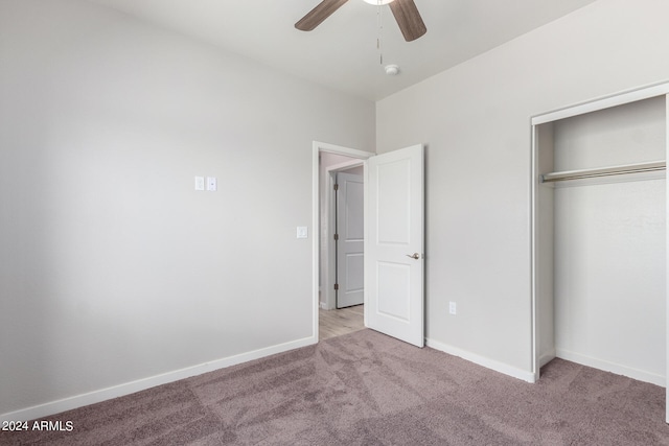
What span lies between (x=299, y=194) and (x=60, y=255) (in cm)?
188

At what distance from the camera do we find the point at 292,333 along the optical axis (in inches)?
126

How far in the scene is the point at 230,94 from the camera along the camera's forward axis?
9.27 ft

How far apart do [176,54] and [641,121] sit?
364 cm

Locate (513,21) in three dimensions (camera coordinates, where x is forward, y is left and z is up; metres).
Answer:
(2.38, -1.30, 1.46)

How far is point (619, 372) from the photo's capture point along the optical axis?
2643 mm

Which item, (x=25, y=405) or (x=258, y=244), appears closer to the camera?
(x=25, y=405)

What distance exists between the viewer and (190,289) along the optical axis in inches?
102

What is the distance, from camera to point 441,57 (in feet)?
9.47

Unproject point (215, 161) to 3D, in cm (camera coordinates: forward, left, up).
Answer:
(273, 99, 51)

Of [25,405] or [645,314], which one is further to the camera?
[645,314]

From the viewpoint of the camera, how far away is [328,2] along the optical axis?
1.64m

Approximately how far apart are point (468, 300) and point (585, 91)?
1813 millimetres

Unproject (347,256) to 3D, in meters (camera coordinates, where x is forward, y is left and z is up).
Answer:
(4.79, -0.19, -0.49)

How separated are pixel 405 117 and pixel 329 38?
1290 mm

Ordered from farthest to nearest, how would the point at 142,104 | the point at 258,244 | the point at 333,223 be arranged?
the point at 333,223, the point at 258,244, the point at 142,104

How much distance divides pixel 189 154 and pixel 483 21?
2415 mm

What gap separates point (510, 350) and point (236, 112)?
3013mm

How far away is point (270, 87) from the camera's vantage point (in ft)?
10.0

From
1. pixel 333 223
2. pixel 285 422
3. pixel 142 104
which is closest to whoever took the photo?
pixel 285 422

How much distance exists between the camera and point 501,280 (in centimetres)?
270

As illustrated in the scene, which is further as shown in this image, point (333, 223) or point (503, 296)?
point (333, 223)

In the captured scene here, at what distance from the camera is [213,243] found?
8.90 ft
